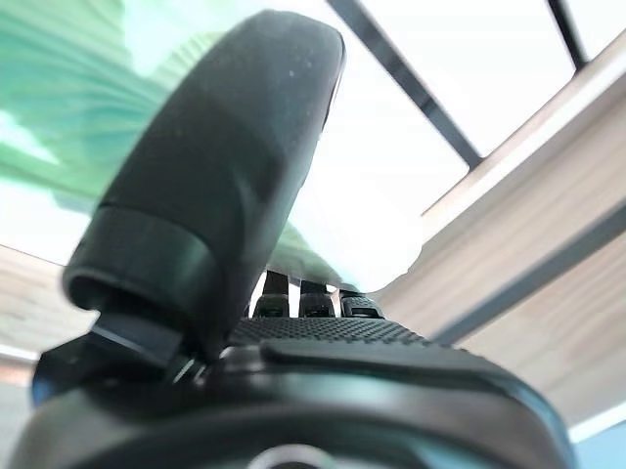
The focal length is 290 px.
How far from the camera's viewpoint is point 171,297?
48 millimetres

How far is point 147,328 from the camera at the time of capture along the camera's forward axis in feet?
0.161

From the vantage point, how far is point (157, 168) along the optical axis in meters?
0.053

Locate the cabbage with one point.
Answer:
(59,98)

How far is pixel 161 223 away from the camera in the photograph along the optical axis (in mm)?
50

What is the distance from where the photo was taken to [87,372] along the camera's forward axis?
0.152ft

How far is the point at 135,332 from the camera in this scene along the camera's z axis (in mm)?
48
